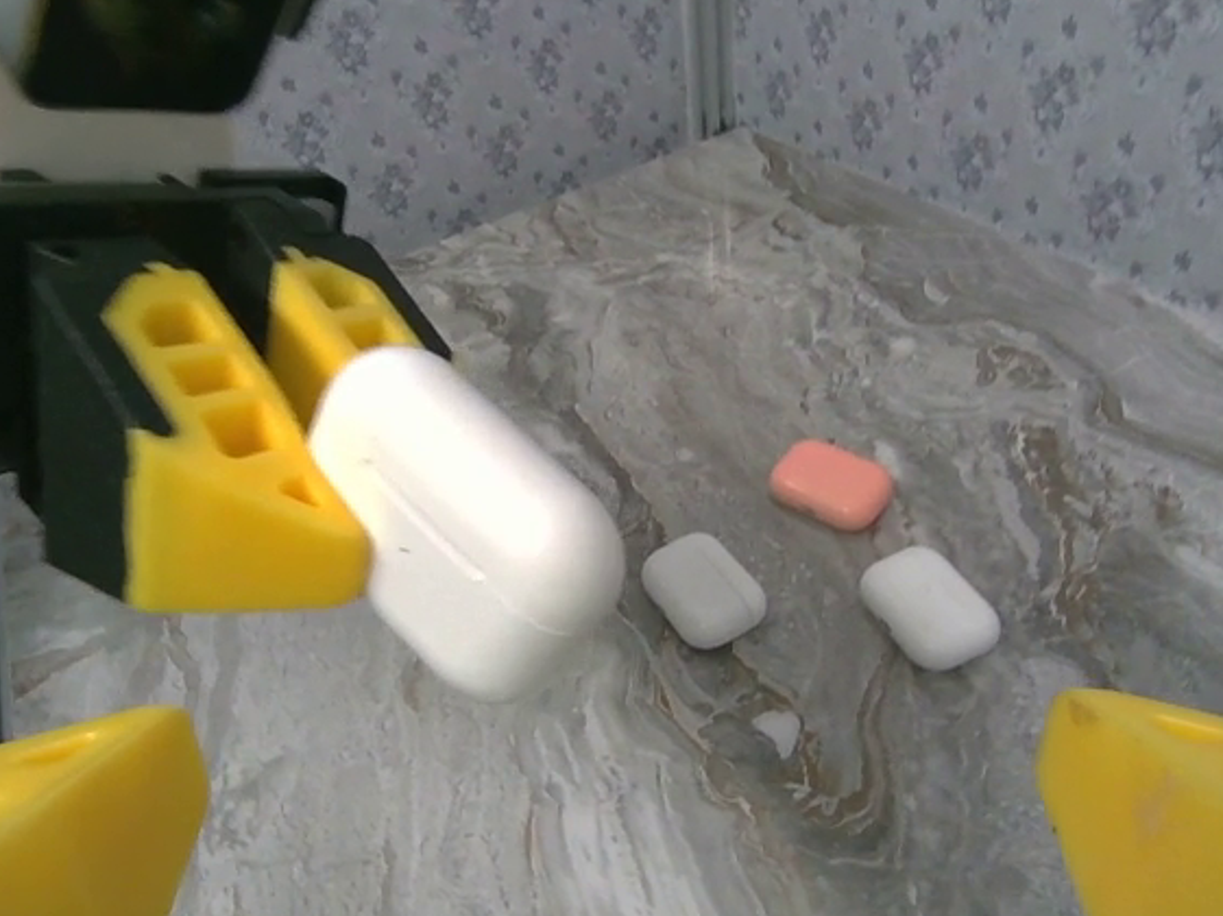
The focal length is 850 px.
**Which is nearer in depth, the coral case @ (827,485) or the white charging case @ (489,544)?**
The white charging case, I think.

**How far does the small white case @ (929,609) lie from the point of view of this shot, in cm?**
37.5cm or so.

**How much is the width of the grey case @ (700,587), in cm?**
Roughly 5.7cm.

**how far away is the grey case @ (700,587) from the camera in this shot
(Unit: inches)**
It's 15.7in away.

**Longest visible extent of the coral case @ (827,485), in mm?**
Roughly 59mm at its longest.

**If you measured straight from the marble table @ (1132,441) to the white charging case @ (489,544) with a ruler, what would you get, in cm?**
Around 45.8cm.

